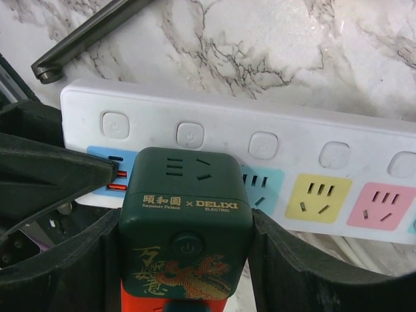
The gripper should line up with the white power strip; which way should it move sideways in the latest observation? right
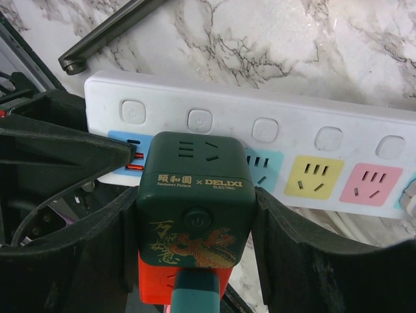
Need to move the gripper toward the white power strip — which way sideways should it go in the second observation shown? right
